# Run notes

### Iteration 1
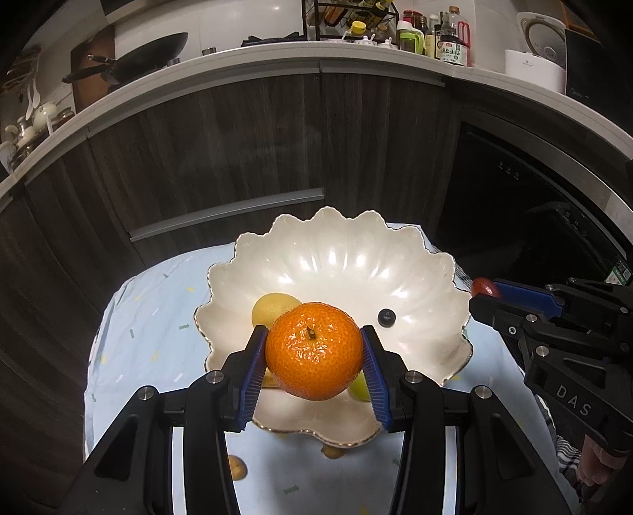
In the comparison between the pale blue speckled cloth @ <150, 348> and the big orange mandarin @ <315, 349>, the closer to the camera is the big orange mandarin.

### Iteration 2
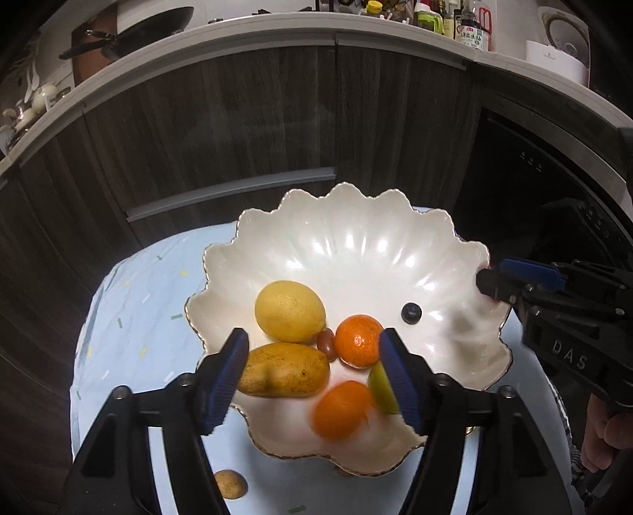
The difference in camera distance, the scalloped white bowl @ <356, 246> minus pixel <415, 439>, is 167 mm.
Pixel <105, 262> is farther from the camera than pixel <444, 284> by 354 mm.
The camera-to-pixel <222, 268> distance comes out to 223 mm.
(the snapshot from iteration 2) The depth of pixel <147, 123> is 366 mm.
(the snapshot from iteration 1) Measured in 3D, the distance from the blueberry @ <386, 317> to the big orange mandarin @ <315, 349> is 191 mm.
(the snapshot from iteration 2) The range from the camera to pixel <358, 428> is 147 mm.
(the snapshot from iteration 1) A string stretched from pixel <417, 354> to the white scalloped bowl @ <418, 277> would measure 97 mm.
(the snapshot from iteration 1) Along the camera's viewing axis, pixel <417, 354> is 234 mm out.
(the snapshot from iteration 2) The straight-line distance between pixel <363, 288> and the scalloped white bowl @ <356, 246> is 56 mm.
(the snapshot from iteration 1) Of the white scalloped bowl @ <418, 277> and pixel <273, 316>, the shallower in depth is pixel <273, 316>.
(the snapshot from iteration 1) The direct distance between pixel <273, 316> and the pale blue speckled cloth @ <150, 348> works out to 188 mm.
